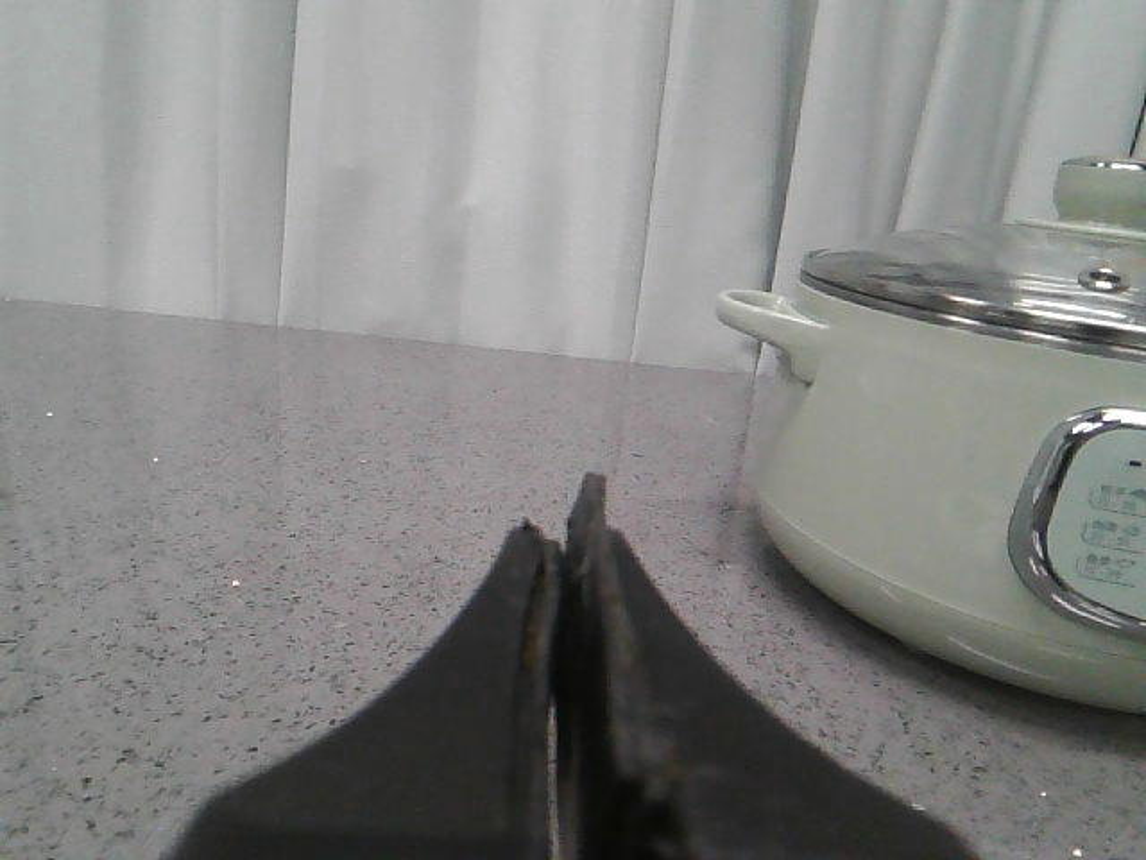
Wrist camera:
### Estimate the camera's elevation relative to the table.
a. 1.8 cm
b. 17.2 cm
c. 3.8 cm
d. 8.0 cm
b. 17.2 cm

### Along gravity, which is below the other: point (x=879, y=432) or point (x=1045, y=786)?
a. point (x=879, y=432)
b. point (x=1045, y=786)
b. point (x=1045, y=786)

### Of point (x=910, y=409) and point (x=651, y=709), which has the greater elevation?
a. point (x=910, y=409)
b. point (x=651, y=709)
b. point (x=651, y=709)

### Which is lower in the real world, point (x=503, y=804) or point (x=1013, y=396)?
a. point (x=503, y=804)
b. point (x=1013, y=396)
b. point (x=1013, y=396)

